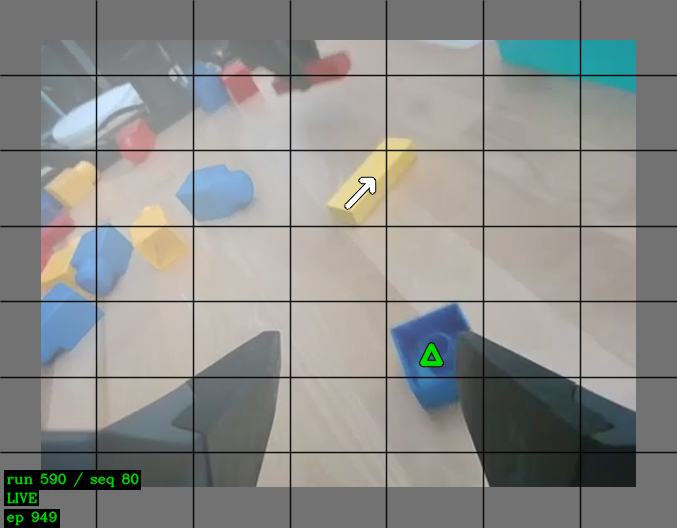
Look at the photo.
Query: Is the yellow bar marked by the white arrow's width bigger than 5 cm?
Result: No
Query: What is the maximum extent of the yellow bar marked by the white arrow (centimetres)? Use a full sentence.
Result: The longest side of the yellow bar marked by the white arrow is approximately 7.6 cm.
